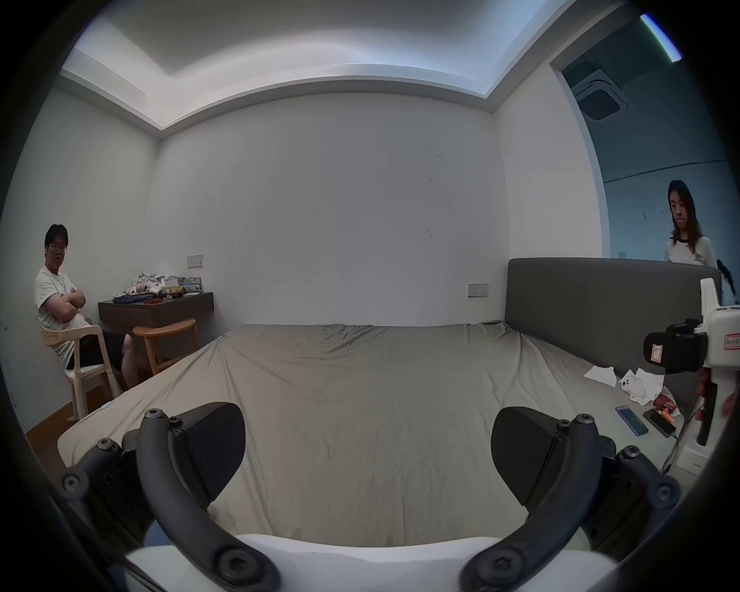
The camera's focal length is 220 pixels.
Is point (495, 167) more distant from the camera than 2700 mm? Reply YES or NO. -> NO
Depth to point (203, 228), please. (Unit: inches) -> Roughly 52.6 in.
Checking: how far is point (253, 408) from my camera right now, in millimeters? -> Depth: 546 mm.
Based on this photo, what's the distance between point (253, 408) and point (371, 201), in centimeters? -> That's roughly 133.6 cm.
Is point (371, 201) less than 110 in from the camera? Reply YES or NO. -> YES
